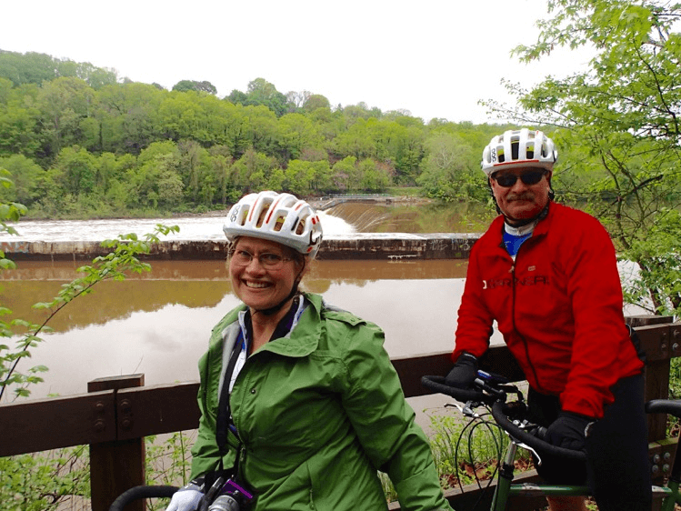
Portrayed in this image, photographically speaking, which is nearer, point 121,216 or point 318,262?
point 318,262

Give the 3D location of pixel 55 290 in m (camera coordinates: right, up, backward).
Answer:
(-9.94, -1.22, -17.28)

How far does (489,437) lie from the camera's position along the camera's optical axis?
3.99m

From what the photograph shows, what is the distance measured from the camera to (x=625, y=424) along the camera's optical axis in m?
1.70

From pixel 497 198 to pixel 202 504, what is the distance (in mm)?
1460

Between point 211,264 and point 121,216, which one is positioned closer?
point 211,264

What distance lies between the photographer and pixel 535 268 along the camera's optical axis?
5.86 ft

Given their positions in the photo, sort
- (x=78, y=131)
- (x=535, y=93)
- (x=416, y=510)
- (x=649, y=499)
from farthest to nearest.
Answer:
1. (x=78, y=131)
2. (x=535, y=93)
3. (x=649, y=499)
4. (x=416, y=510)

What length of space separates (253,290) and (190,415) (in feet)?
1.77

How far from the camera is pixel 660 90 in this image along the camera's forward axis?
172 inches

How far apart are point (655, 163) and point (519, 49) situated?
264 cm

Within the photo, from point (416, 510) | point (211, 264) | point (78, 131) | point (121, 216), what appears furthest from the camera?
point (78, 131)

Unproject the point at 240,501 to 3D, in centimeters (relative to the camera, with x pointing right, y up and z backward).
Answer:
(-28, -68, -136)

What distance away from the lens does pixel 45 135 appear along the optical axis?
233 ft

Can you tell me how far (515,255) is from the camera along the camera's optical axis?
1.87 m

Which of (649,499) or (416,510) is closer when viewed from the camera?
(416,510)

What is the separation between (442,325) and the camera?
38.1ft

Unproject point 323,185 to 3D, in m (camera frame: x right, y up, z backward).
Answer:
(-2.53, 10.31, -72.38)

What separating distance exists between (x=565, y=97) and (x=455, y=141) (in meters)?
71.2

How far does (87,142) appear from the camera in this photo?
76.5m

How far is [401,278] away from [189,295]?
761 centimetres

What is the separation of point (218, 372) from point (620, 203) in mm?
5357

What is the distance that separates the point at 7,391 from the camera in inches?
241
